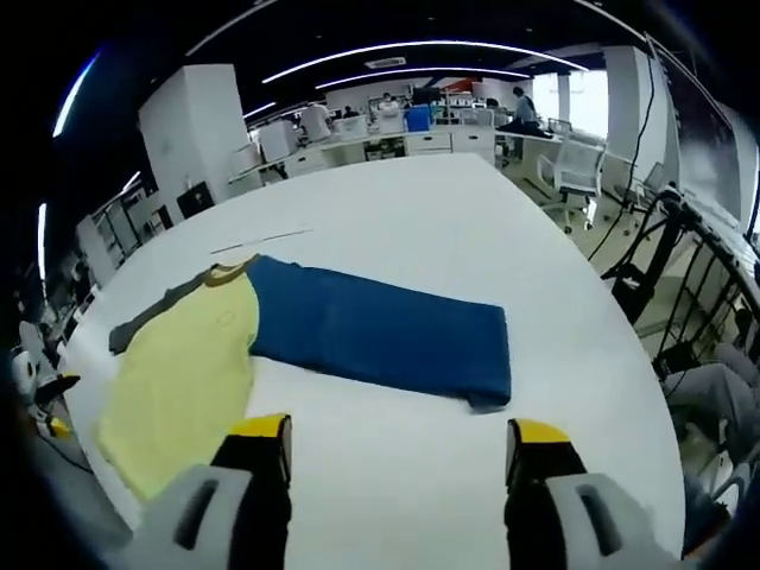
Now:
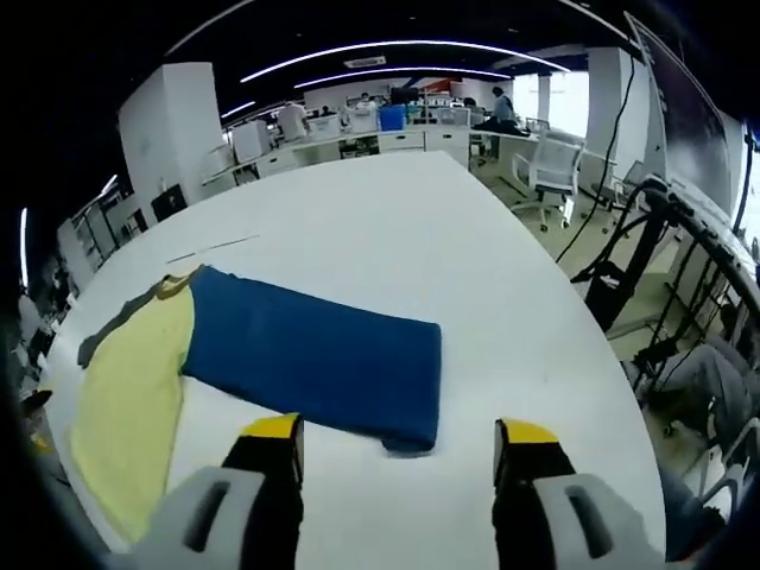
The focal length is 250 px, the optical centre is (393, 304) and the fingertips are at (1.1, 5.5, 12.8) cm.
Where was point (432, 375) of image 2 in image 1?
[500, 347]
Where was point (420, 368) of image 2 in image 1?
[489, 341]
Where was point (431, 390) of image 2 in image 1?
[501, 358]
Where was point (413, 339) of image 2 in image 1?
[479, 318]
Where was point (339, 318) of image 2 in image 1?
[409, 301]
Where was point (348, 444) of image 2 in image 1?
[432, 404]
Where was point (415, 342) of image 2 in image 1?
[481, 321]
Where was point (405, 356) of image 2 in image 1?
[475, 332]
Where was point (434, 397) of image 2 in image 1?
[504, 363]
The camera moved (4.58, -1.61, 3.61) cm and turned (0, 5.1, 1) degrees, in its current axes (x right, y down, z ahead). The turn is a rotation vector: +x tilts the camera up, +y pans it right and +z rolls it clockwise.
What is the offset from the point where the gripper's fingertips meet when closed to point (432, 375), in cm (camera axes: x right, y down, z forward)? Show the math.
In image 1: (500, 347)
Lens distortion: too large to triangulate
Depth by eye: about 17.5 cm
Right of the camera: about 2.8 cm
Down from the camera: about 5.2 cm
Offset = (right, down, depth) - fingertips = (2.8, 5.2, 17.5) - (1.1, 5.5, 12.8) = (1.7, -0.3, 4.7) cm
Between the fingers? no
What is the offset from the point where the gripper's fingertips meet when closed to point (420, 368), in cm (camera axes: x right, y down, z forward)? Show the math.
In image 1: (489, 341)
Lens distortion: too large to triangulate
Depth by eye: about 18.1 cm
Right of the camera: about 2.0 cm
Down from the camera: about 4.8 cm
Offset = (right, down, depth) - fingertips = (2.0, 4.8, 18.1) - (1.1, 5.5, 12.8) = (0.9, -0.7, 5.3) cm
Between the fingers? no
